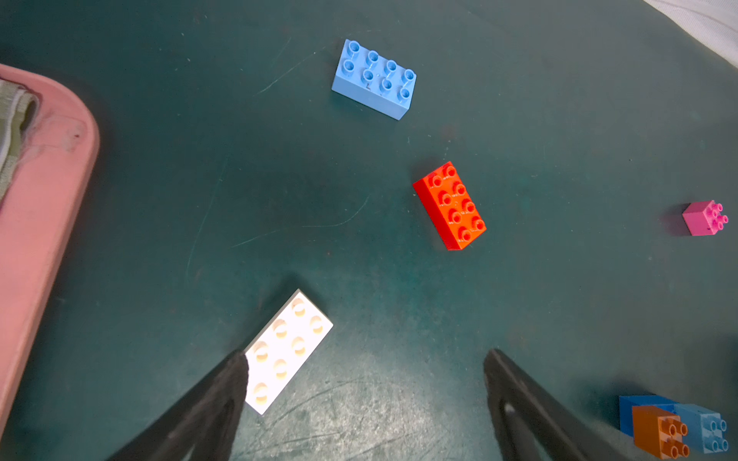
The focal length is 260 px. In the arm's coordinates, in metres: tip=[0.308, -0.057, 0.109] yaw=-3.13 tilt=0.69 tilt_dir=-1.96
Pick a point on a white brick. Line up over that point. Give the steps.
White brick: pixel (287, 350)
Where the gripper would land: (329, 326)
Offset right in the picture ≈ -0.026 m
Offset up in the picture ≈ -0.012 m
Picture right, in the arm's axes = (cos(yaw), sin(yaw)) = (cos(-3.13), sin(-3.13)) = (-1.000, -0.012)
Picture up, in the arm's axes = (-sin(yaw), cos(yaw)) = (0.012, -1.000)
Move = offset right × picture right + offset up × picture up = -0.026 × (-1.000, -0.012) + (-0.012) × (0.012, -1.000) = (0.026, 0.012) m
Target = tip + move = (0.308, -0.057) + (0.026, 0.012) = (0.334, -0.045) m
Distance to move = √(0.026² + 0.012²) = 0.029 m
Lined up before the move (within 0.02 m)? 0.029 ≥ 0.02, so no
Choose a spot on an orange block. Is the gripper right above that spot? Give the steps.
Orange block: pixel (658, 431)
Where the gripper would land: (329, 326)
Offset right in the picture ≈ 0.282 m
Offset up in the picture ≈ -0.096 m
Picture right, in the arm's axes = (cos(yaw), sin(yaw)) = (cos(-3.13), sin(-3.13)) = (-1.000, -0.012)
Picture up, in the arm's axes = (-sin(yaw), cos(yaw)) = (0.012, -1.000)
Move = offset right × picture right + offset up × picture up = 0.282 × (-1.000, -0.012) + (-0.096) × (0.012, -1.000) = (-0.283, 0.093) m
Target = tip + move = (0.308, -0.057) + (-0.283, 0.093) = (0.025, 0.036) m
Distance to move = √((-0.283)² + 0.093²) = 0.298 m
Lined up (within 0.02 m)? 0.298 ≥ 0.02, so no
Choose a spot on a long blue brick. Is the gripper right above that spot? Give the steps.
Long blue brick: pixel (373, 79)
Where the gripper would land: (329, 326)
Offset right in the picture ≈ 0.030 m
Offset up in the picture ≈ 0.170 m
Picture right, in the arm's axes = (cos(yaw), sin(yaw)) = (cos(-3.13), sin(-3.13)) = (-1.000, -0.012)
Picture up, in the arm's axes = (-sin(yaw), cos(yaw)) = (0.012, -1.000)
Move = offset right × picture right + offset up × picture up = 0.030 × (-1.000, -0.012) + 0.170 × (0.012, -1.000) = (-0.028, -0.170) m
Target = tip + move = (0.308, -0.057) + (-0.028, -0.170) = (0.280, -0.227) m
Distance to move = √((-0.028)² + (-0.170)²) = 0.172 m
Lined up (within 0.02 m)? 0.172 ≥ 0.02, so no
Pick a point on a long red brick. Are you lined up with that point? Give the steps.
Long red brick: pixel (449, 205)
Where the gripper would land: (329, 326)
Offset right in the picture ≈ 0.095 m
Offset up in the picture ≈ 0.082 m
Picture right, in the arm's axes = (cos(yaw), sin(yaw)) = (cos(-3.13), sin(-3.13)) = (-1.000, -0.012)
Picture up, in the arm's axes = (-sin(yaw), cos(yaw)) = (0.012, -1.000)
Move = offset right × picture right + offset up × picture up = 0.095 × (-1.000, -0.012) + 0.082 × (0.012, -1.000) = (-0.094, -0.083) m
Target = tip + move = (0.308, -0.057) + (-0.094, -0.083) = (0.214, -0.140) m
Distance to move = √((-0.094)² + (-0.083)²) = 0.125 m
Lined up (within 0.02 m)? 0.125 ≥ 0.02, so no
